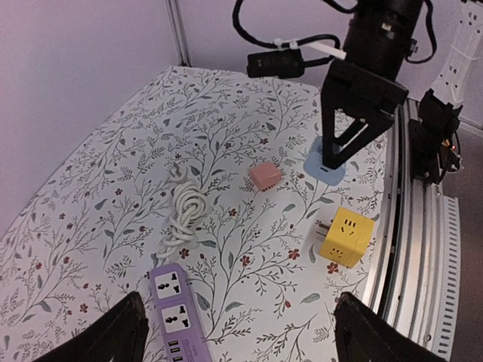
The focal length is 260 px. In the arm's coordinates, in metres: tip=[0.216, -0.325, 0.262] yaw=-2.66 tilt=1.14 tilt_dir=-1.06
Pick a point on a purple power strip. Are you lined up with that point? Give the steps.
Purple power strip: at (182, 331)
Where the gripper would land if lowered straight down: (252, 344)
Gap right in the picture ≈ -0.088 m
Gap up in the picture ≈ 0.012 m
Picture right, in the arm's axes = (cos(yaw), sin(yaw)) = (cos(-2.66), sin(-2.66)) = (-0.886, -0.463)
Picture up, in the arm's axes = (-sin(yaw), cos(yaw)) = (0.463, -0.886)
Move = gap right × picture right + gap up × picture up = -0.088 × (-0.886, -0.463) + 0.012 × (0.463, -0.886) = (0.084, 0.030) m
New position = tip + move = (0.216, -0.325) + (0.084, 0.030) = (0.300, -0.295) m
Length of the move = √(0.084² + 0.030²) = 0.089 m
Lined up (within 0.02 m)? 0.089 ≥ 0.02, so no
